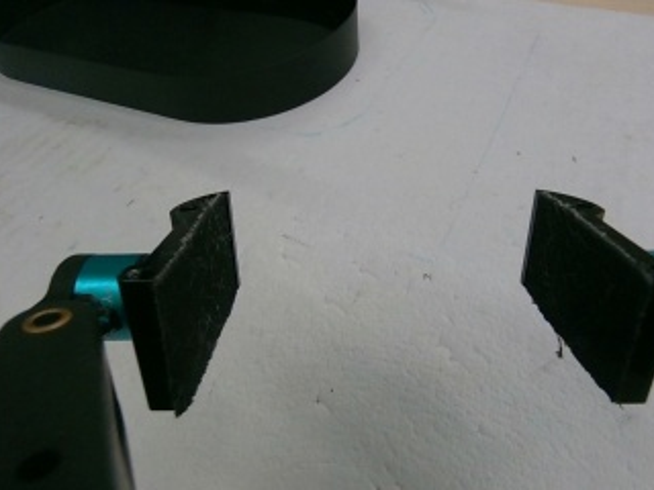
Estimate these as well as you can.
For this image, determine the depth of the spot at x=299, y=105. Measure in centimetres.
25.8
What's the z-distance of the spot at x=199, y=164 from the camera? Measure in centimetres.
23.5
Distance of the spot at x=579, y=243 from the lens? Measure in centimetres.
8.8
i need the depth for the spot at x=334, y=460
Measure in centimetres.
13.7
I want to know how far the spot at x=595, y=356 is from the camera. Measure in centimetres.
8.2
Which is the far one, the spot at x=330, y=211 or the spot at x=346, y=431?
spot at x=330, y=211
